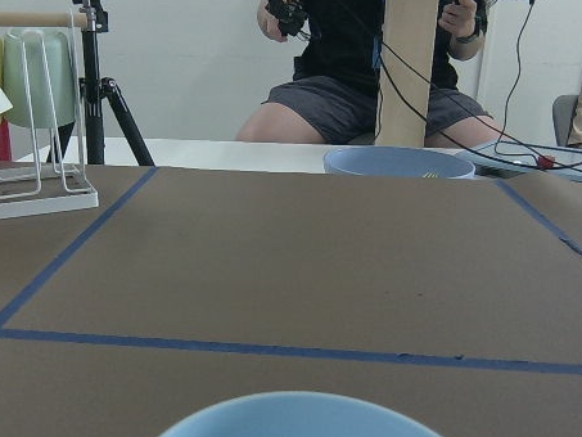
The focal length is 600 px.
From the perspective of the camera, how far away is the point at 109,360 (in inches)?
12.34

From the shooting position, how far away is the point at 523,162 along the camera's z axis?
111.4cm

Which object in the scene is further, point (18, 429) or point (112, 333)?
point (112, 333)

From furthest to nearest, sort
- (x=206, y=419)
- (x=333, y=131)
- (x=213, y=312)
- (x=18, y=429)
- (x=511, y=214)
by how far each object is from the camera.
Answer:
1. (x=333, y=131)
2. (x=511, y=214)
3. (x=213, y=312)
4. (x=18, y=429)
5. (x=206, y=419)

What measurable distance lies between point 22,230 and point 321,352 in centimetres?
29.7

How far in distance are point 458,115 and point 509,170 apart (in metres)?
0.406

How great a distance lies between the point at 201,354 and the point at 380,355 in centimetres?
9.9

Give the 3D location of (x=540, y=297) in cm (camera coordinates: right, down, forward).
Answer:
(16.6, 5.3, 41.1)

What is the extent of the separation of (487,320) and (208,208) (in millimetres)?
280

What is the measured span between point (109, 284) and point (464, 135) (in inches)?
46.53

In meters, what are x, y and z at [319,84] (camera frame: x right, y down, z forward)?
(0.072, -0.347, 1.553)

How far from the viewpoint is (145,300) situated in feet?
1.245

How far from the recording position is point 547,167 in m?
1.066

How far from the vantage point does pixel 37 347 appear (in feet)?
1.052

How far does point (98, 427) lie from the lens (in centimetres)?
26.2

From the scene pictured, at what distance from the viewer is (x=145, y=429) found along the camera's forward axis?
0.262 metres

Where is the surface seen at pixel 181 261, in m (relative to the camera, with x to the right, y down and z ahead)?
(-0.082, 0.032, 0.443)

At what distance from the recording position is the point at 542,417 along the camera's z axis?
0.288 metres

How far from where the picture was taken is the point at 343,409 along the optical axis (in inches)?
7.18

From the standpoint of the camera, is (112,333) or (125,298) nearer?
(112,333)

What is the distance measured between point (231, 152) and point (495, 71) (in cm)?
161.8

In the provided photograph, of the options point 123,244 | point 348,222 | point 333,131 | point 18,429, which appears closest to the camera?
point 18,429

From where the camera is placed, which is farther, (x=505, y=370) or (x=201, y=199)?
(x=201, y=199)
